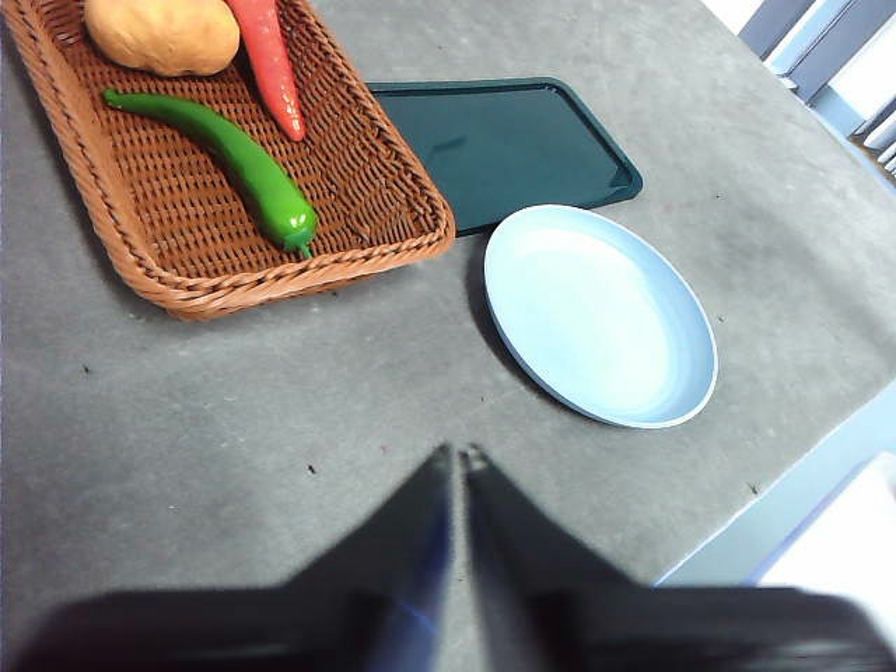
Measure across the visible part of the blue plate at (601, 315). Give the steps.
True size ≈ 19.6 cm
Edges: (495, 229), (703, 408)
Size in the image = √((703 - 495)² + (408 - 229)²) = 274 px
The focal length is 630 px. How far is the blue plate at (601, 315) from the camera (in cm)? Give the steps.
Depth = focal length × true size / size in the image = 630 × 19.6 / 274 = 45.1 cm
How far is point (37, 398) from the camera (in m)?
0.304
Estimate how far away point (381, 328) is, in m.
0.408
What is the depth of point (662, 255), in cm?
58.3
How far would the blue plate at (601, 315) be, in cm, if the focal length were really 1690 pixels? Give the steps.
Depth = focal length × true size / size in the image = 1690 × 19.6 / 274 = 120.9 cm
